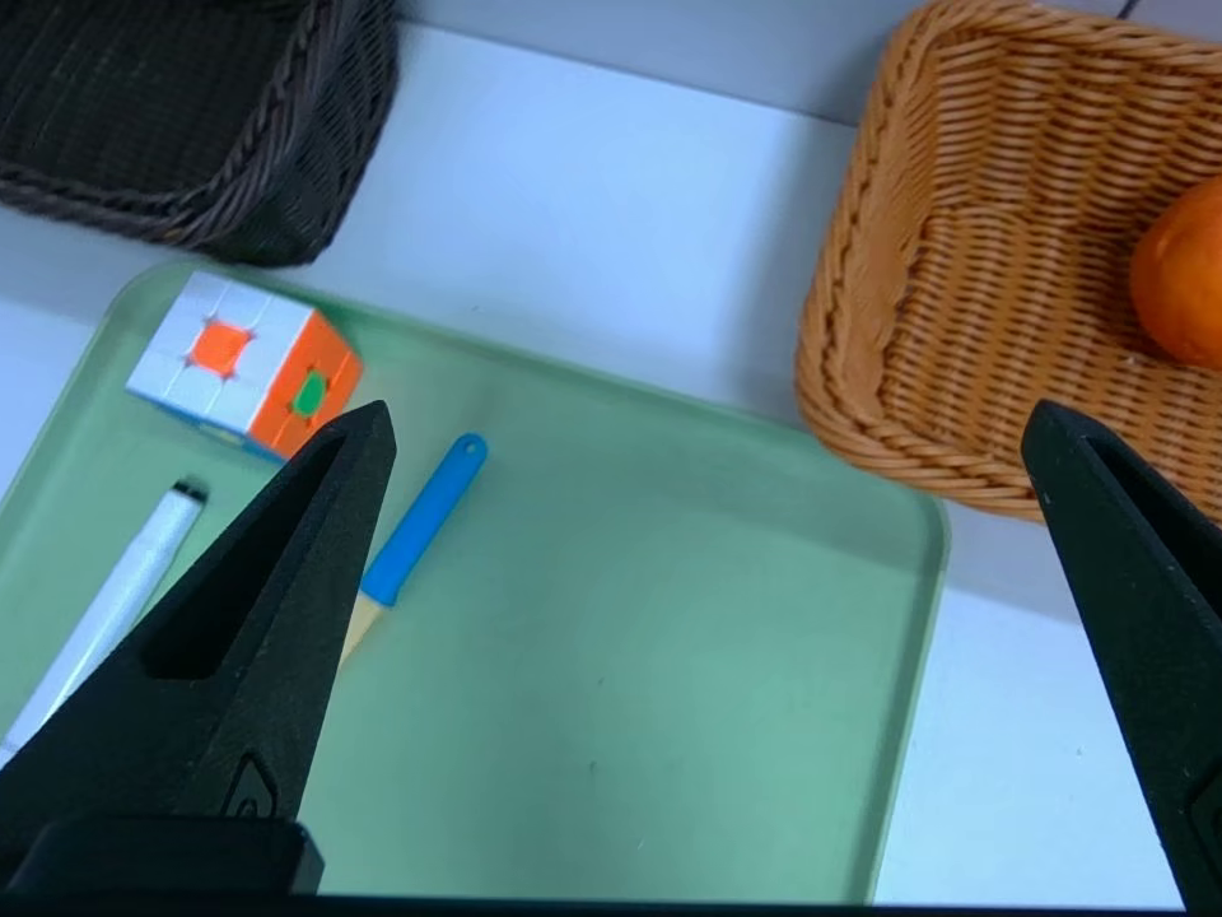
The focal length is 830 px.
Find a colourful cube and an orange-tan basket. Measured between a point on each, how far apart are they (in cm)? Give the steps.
Colourful cube: at (251, 367), depth ≈ 31.1 cm
Orange-tan basket: at (1049, 112), depth ≈ 33.1 cm
Offset in the image plane ≈ 33.0 cm
Depth offset = 33.1 − 31.1 = 2.0 cm
Straight-line distance = √(offset in the image plane² + depth offset²) = √(33.0² + 2.0²) = 33.1 cm
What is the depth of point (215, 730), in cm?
6.7
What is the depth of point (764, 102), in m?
0.403
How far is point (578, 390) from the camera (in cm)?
36.3
